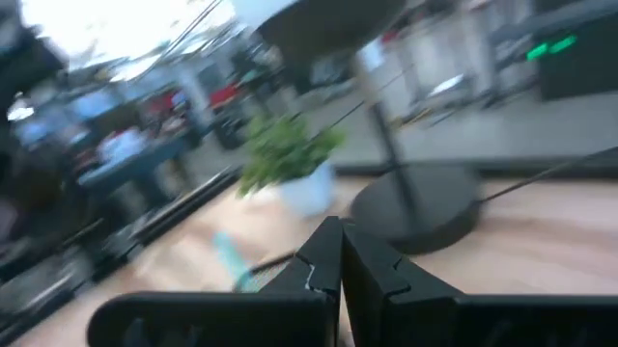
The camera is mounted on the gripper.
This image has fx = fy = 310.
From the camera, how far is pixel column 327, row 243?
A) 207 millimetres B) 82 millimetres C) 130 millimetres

B)

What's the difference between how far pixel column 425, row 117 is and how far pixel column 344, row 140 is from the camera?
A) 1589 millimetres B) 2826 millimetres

B)

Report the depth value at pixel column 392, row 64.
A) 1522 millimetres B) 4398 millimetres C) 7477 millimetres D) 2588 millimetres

B)

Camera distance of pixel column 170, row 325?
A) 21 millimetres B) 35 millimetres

B)

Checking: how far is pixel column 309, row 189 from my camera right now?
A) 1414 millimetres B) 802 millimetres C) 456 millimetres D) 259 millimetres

C)

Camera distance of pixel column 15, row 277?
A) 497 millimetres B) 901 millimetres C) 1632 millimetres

B)

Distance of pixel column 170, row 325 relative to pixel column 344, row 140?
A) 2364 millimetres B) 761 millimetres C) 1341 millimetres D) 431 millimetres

D)

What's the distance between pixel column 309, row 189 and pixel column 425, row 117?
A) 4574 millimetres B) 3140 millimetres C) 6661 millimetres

B)

